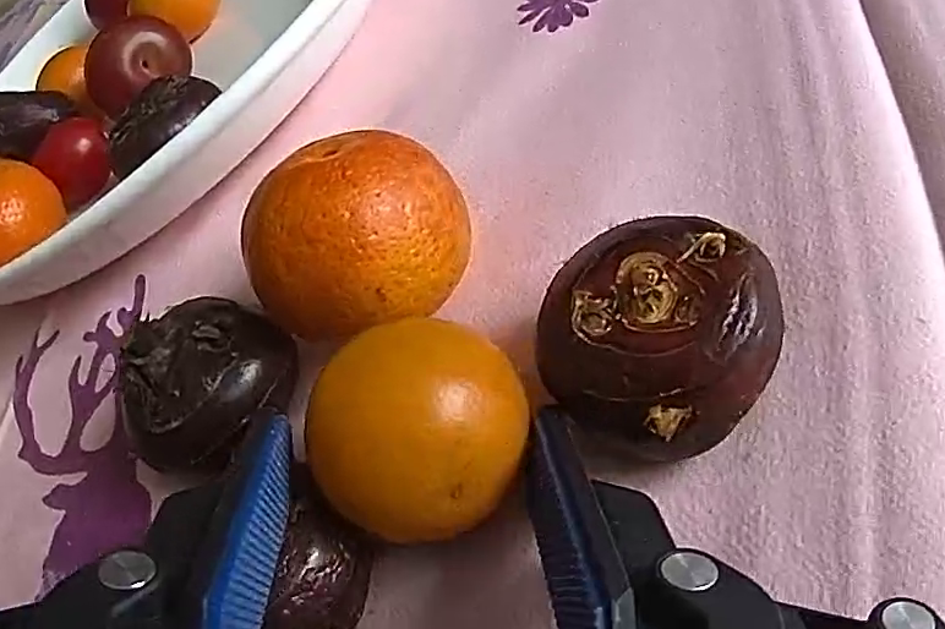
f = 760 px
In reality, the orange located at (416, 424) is 3 centimeters wide.
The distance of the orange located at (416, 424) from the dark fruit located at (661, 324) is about 4 centimeters.
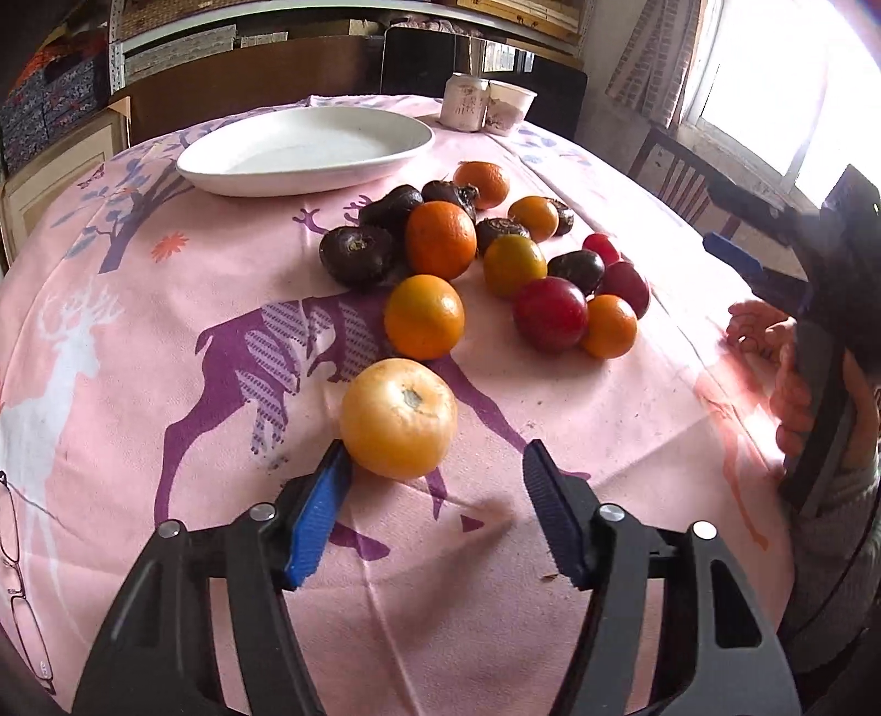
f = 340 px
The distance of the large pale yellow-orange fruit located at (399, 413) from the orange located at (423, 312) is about 5 centimeters.
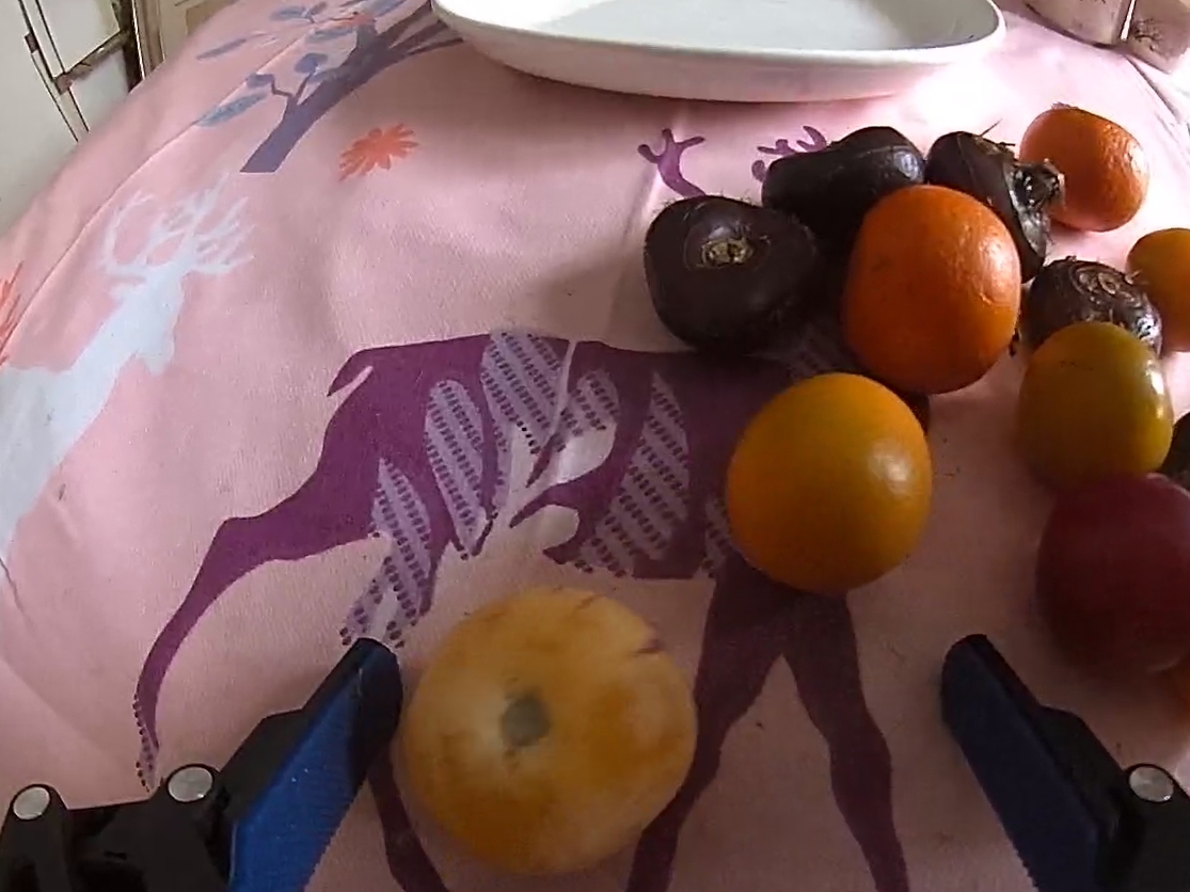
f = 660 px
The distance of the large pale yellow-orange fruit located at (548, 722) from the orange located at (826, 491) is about 5 centimeters.
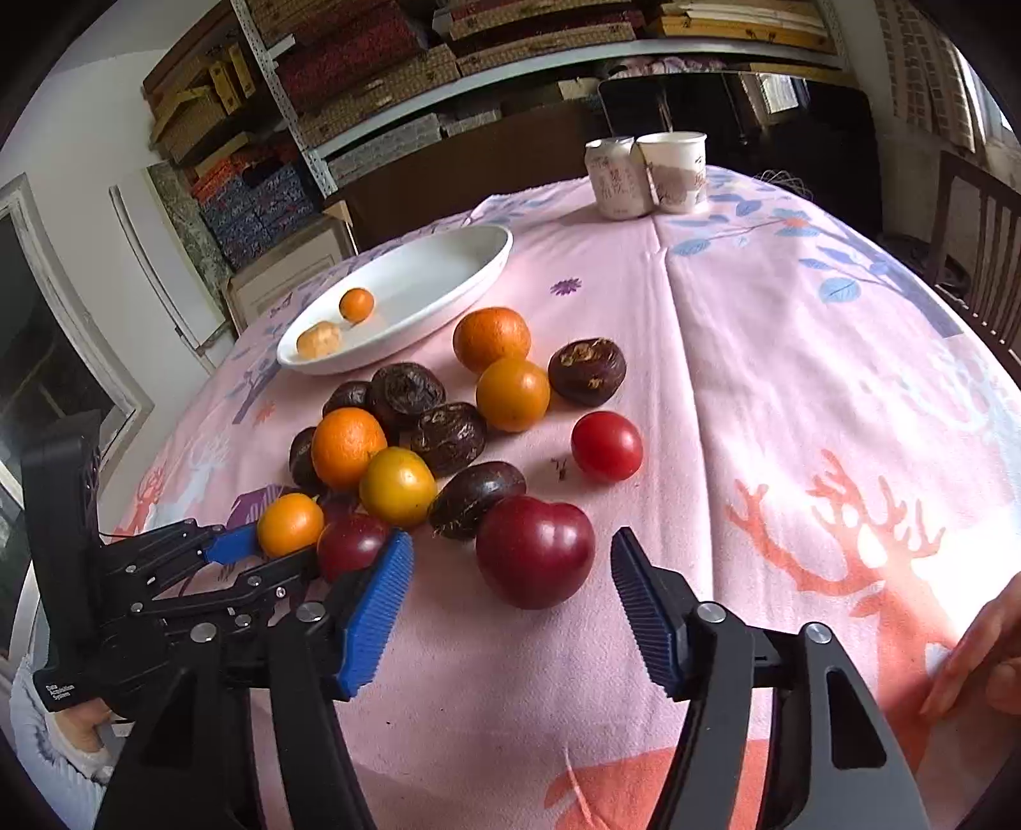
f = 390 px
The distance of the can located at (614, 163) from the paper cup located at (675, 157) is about 6 centimeters.
